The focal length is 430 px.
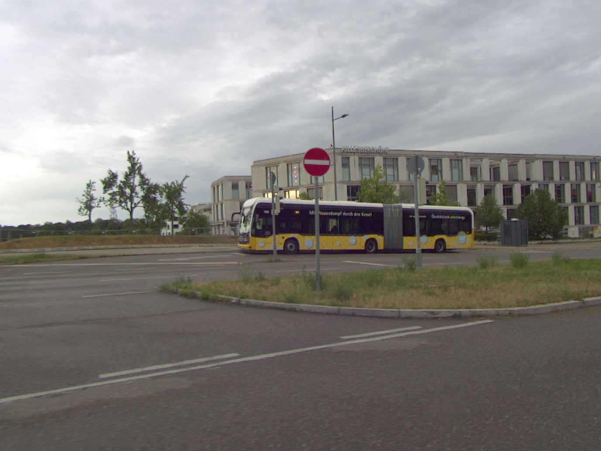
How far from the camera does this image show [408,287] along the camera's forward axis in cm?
947

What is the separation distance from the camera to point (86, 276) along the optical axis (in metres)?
13.4

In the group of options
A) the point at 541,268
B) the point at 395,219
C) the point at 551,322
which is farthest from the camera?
the point at 395,219

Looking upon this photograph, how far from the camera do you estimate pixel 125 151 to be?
34948 millimetres

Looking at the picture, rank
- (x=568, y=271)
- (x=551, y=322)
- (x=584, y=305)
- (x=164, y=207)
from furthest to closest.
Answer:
(x=164, y=207) > (x=568, y=271) > (x=584, y=305) > (x=551, y=322)

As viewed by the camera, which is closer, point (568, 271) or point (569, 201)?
point (568, 271)

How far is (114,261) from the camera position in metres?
19.2

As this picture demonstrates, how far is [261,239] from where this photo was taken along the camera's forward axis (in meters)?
25.7

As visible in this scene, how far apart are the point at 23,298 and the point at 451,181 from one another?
68.8 meters

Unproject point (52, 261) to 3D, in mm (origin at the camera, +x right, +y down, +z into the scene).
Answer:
(-11234, 1566, 19022)

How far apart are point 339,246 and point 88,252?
15146 mm

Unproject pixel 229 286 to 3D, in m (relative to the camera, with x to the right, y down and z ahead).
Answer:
(-1.54, 1.25, 9.14)

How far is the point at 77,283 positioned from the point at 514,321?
10377mm

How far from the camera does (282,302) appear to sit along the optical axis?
798 cm

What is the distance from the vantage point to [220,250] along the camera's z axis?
89.2ft

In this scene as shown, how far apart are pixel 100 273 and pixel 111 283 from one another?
3.60 meters

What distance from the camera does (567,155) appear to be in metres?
81.4

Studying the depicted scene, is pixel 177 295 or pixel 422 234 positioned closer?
pixel 177 295

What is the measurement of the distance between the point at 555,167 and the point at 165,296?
87.0m

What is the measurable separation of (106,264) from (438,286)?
13547 mm

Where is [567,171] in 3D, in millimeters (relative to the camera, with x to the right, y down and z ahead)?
(49151, -9543, 81393)

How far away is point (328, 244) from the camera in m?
27.8

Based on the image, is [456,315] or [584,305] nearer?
[456,315]
